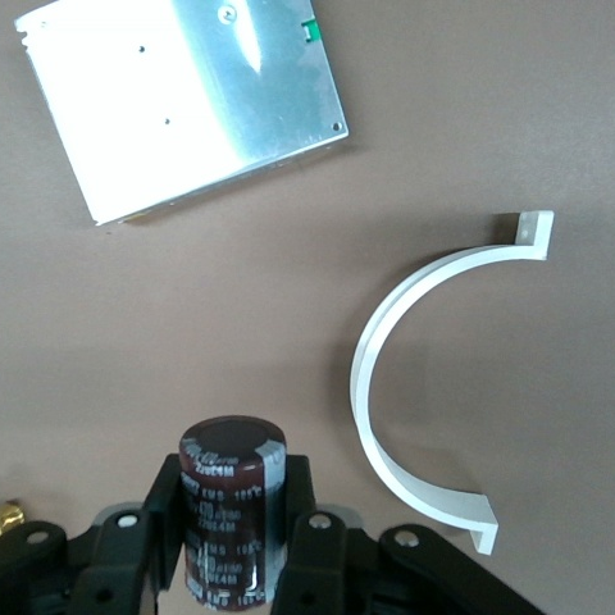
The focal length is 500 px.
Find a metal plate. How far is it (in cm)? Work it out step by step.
Position in the image: (178, 96)
Opposite edges: (55, 122), (318, 28)
Apparent size = √((318 − 55)² + (122 − 28)²) = 279 px
Physical size ≈ 13.0 cm
Depth = focal length × physical size / apparent size = 500 × 13.0 / 279 = 23.3 cm
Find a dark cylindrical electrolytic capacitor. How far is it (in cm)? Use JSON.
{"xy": [232, 455], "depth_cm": 13.0}
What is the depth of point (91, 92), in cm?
23.2
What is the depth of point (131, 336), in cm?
29.7
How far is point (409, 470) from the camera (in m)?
0.31
